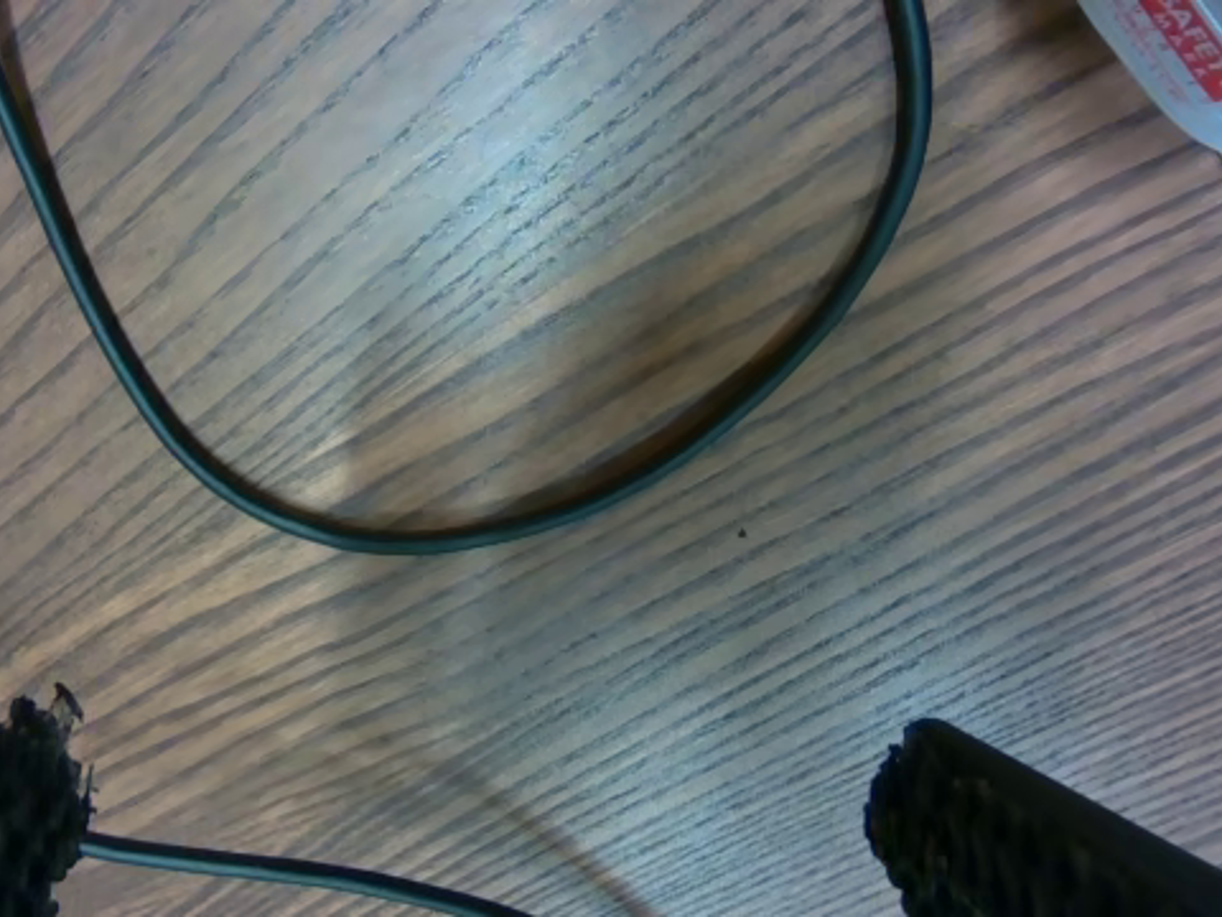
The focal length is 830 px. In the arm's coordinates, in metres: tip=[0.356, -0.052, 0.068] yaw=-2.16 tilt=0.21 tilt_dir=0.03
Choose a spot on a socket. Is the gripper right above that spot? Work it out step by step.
Socket: pixel (1213, 75)
Spot straight below the gripper: (543, 537)
Error right in the image ≈ 0.082 m
Error up in the image ≈ 0.077 m
Image right, in the arm's axes = (cos(yaw), sin(yaw)) = (cos(-2.16), sin(-2.16)) = (-0.556, -0.831)
Image up, in the arm's axes = (-sin(yaw), cos(yaw)) = (0.831, -0.556)
Move = error right * image right + error up * image up = 0.082 * (-0.556, -0.831) + 0.077 * (0.831, -0.556) = (0.018, -0.111) m
New position = tip + move = (0.356, -0.052) + (0.018, -0.111) = (0.374, -0.163) m
Distance to move = sqrt(0.018^2 + (-0.111)^2) = 0.112 m
Lined up (within 0.02 m)? 0.112 >= 0.02, so no
